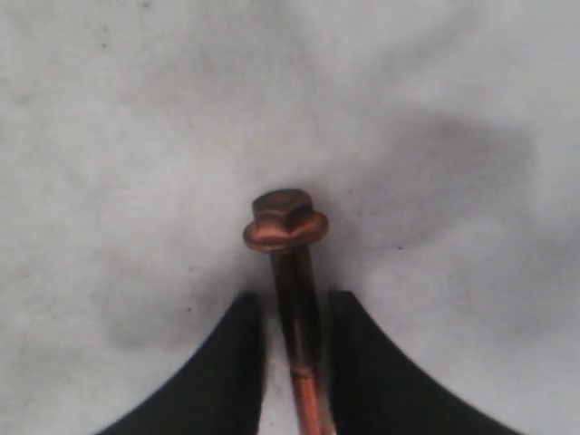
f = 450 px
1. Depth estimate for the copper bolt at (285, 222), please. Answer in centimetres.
From the viewpoint of this photo, the copper bolt at (285, 222) is 10.0cm away.
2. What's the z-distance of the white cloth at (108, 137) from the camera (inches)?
The range from the camera to the white cloth at (108, 137) is 4.0in.
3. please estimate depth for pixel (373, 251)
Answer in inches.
Seen from the camera, pixel (373, 251) lies at a depth of 4.7in.
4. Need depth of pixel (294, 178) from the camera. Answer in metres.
From the lens, pixel (294, 178) is about 0.110m away.
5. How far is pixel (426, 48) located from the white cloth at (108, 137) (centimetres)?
The distance from pixel (426, 48) to the white cloth at (108, 137) is 7.6cm.
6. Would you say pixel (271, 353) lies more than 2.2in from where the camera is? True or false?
true
